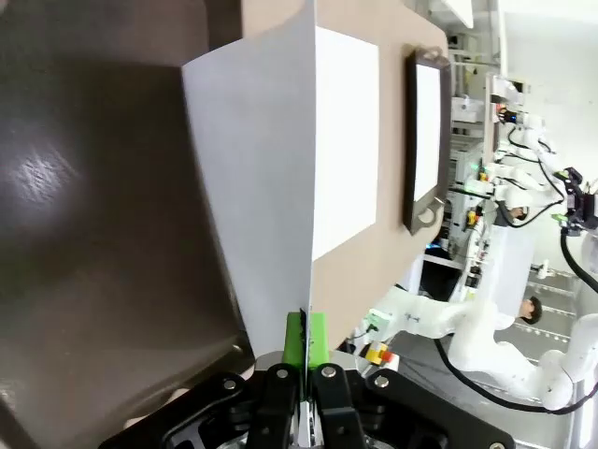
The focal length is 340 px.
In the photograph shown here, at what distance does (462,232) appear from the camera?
93.47 inches

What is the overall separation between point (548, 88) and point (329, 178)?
211.13 inches

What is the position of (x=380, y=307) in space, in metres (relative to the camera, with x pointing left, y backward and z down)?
(-0.248, -0.958, 0.241)

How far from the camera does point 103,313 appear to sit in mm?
227

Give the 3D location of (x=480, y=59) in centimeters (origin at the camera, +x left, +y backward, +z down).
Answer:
(-247.6, -368.1, -223.8)

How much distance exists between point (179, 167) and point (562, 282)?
247.76 inches

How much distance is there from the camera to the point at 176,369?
0.971 feet

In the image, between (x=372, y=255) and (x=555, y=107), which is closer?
(x=372, y=255)

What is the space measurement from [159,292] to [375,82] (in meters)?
0.435

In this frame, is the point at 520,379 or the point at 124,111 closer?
the point at 124,111

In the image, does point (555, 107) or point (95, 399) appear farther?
point (555, 107)

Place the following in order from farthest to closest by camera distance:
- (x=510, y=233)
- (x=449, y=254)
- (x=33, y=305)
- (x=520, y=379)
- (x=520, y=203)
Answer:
1. (x=449, y=254)
2. (x=510, y=233)
3. (x=520, y=203)
4. (x=520, y=379)
5. (x=33, y=305)

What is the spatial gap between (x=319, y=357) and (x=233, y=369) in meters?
0.267

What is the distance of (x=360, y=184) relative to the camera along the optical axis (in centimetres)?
51.4

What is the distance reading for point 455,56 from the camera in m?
3.867

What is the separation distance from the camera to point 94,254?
0.704ft

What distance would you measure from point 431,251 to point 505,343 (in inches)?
83.30

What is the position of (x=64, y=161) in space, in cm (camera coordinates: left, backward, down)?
(15.4, -18.3, -4.3)

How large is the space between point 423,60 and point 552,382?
3.012 ft

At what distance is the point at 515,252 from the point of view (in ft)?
6.860

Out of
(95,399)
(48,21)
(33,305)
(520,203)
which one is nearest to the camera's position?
(48,21)

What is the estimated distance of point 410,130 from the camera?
0.614m

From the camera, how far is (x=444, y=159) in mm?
827
